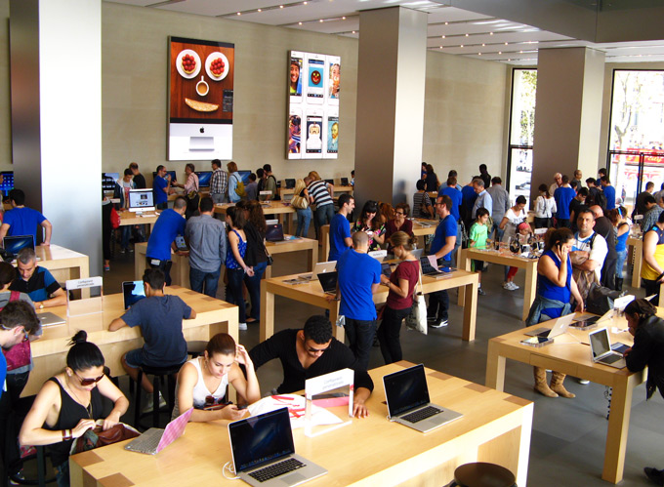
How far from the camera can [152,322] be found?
15.4ft

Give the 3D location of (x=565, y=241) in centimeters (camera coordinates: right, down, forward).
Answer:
(193, -2, 567)

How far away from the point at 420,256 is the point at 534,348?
7.98 feet

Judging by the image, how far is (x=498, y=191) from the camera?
1167 cm

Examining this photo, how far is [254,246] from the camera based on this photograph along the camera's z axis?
292 inches

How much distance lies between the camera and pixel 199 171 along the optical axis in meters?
14.0

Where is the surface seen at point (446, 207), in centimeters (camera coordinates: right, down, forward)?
(130, -41, 780)

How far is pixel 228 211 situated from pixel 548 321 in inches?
137

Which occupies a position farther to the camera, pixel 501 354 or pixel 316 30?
pixel 316 30

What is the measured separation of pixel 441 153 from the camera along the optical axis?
19.5 metres

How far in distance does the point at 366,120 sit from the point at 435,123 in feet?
25.2

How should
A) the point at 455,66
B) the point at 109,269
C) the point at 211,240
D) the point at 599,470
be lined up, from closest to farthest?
1. the point at 599,470
2. the point at 211,240
3. the point at 109,269
4. the point at 455,66

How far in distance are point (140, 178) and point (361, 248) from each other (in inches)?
306

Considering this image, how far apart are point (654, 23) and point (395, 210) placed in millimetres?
8209

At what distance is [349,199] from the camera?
764 centimetres

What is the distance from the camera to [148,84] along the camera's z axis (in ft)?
42.9

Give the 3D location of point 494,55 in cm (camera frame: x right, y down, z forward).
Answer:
(441, -511, 1861)

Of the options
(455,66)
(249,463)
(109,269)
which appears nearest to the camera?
(249,463)

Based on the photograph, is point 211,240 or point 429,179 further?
point 429,179

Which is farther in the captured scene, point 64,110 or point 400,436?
point 64,110

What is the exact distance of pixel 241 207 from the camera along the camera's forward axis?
7.45 metres

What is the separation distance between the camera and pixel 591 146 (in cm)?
1620

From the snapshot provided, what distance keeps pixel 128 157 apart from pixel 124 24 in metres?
2.41
